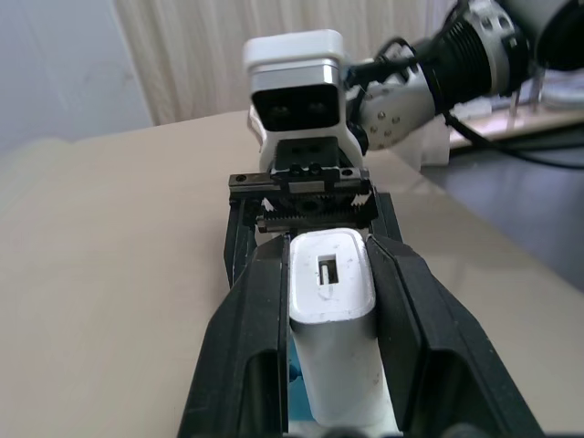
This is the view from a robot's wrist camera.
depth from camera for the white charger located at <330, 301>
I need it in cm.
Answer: 8.8
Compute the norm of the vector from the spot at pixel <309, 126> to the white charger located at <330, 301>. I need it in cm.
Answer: 12.6
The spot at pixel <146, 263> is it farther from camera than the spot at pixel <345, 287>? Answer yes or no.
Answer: yes
